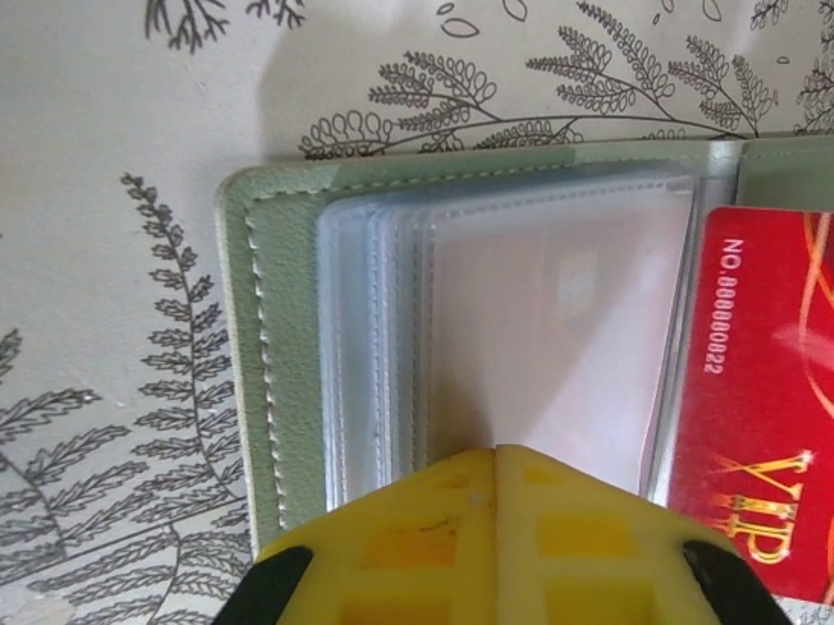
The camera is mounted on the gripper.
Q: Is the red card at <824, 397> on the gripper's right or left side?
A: Right
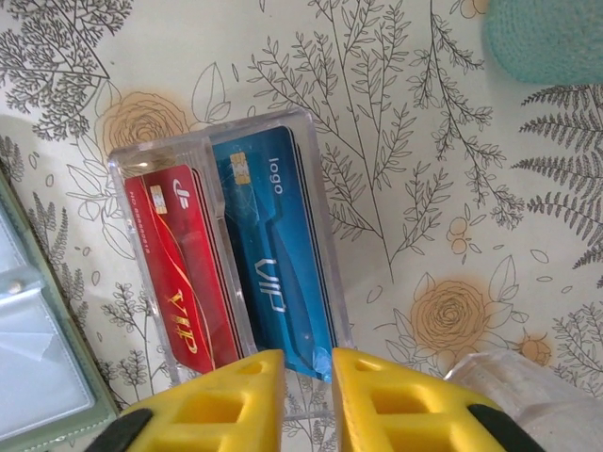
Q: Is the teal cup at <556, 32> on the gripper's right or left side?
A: Right
